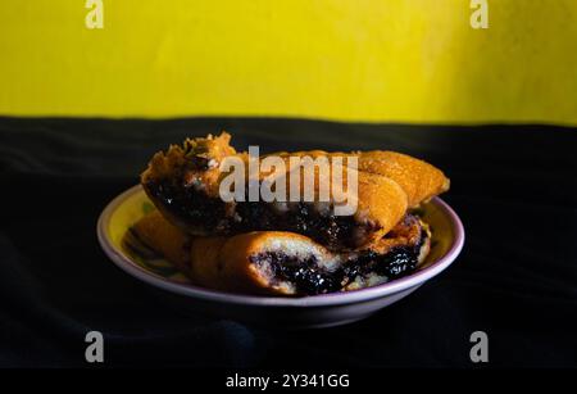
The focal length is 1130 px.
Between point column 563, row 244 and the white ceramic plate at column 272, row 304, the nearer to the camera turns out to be the white ceramic plate at column 272, row 304.
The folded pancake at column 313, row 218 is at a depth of 519 mm.
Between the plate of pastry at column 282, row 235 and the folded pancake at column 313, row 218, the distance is 18 mm.
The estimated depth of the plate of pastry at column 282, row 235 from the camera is 511 mm.
